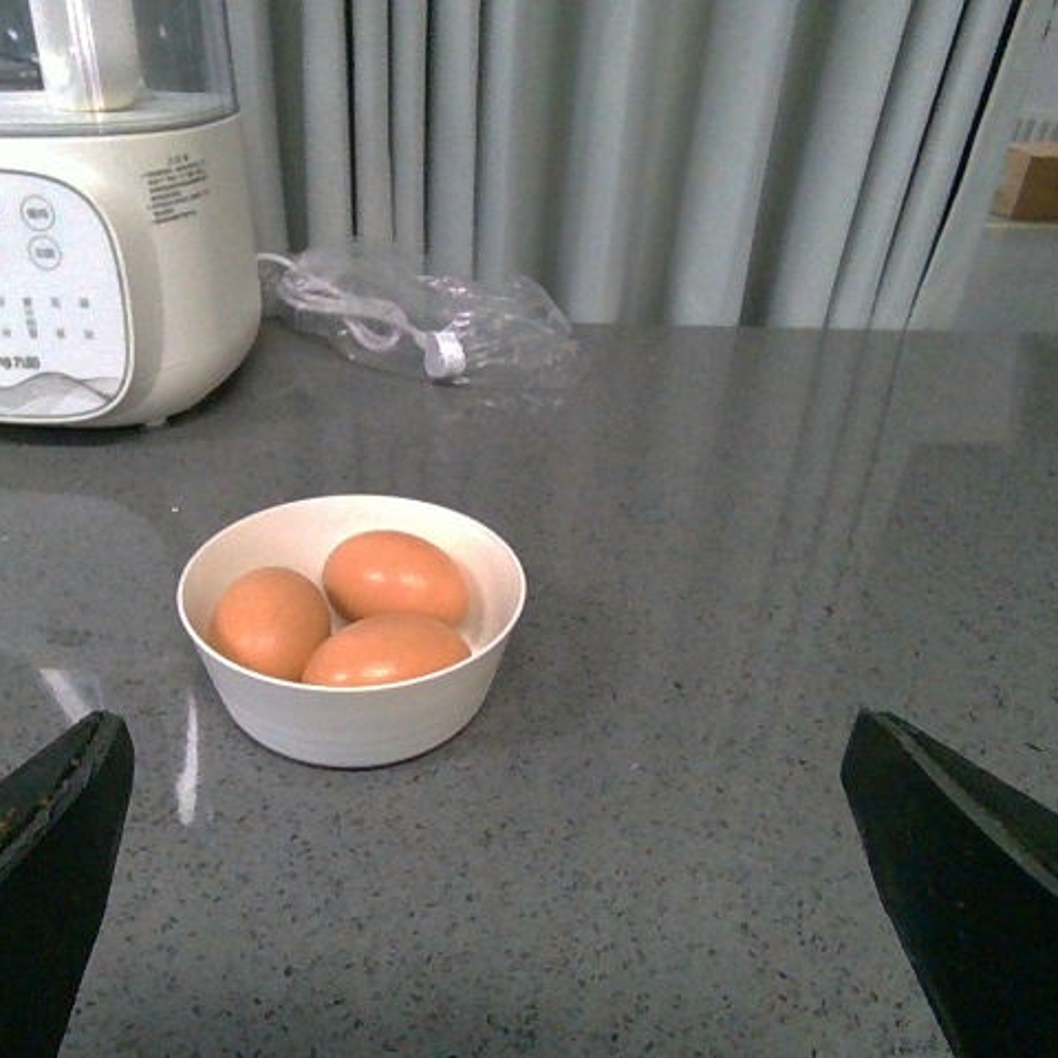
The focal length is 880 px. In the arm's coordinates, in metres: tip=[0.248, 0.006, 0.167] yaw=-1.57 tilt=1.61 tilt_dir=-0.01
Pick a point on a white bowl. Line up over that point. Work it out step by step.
White bowl: at (358, 715)
Going straight down, the gripper lands: below the image
Gap right in the image ≈ -0.022 m
Gap up in the image ≈ 0.130 m
Image right, in the arm's axes = (cos(yaw), sin(yaw)) = (cos(-1.57), sin(-1.57)) = (0.001, -1.000)
Image up, in the arm's axes = (-sin(yaw), cos(yaw)) = (1.000, 0.001)
Move = gap right × image right + gap up × image up = -0.022 × (0.001, -1.000) + 0.130 × (1.000, 0.001) = (0.130, 0.022) m
New position = tip + move = (0.248, 0.006) + (0.130, 0.022) = (0.378, 0.028) m
Distance to move = √(0.130² + 0.022²) = 0.132 m
Lined up before moving (within 0.02 m)? 0.132 ≥ 0.02, so no
